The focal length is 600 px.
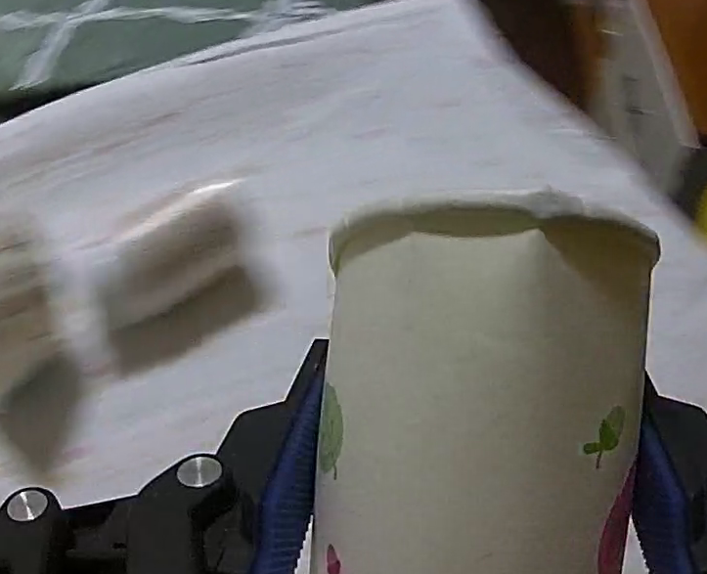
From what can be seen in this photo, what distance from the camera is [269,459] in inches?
3.43

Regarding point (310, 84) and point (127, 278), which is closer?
point (127, 278)

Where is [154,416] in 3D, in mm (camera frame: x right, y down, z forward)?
(-89, 58, 251)

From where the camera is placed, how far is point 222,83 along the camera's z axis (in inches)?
14.10

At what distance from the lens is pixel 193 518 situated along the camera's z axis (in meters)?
0.074

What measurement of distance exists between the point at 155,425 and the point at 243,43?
0.833 feet

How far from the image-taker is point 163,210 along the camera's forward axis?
26.0 centimetres

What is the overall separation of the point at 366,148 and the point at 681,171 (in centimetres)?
53.4

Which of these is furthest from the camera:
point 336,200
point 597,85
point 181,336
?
point 597,85

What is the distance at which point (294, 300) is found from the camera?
0.285 meters

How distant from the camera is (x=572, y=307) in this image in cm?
8.0

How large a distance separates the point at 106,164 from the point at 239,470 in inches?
11.59

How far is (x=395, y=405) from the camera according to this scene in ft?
0.275

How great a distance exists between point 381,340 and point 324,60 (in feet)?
1.064

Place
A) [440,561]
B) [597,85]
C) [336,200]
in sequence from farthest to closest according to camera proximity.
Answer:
[597,85], [336,200], [440,561]

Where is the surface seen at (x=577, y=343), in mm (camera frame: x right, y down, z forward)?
(31, 8, 80)

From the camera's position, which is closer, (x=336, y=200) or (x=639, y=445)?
(x=639, y=445)

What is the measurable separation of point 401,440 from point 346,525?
17mm

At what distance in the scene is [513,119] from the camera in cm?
35.4

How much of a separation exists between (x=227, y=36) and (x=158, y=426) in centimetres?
60.0

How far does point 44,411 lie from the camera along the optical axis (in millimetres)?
250

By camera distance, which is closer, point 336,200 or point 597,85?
point 336,200

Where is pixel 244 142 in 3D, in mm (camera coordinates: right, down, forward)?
(-66, -84, 346)
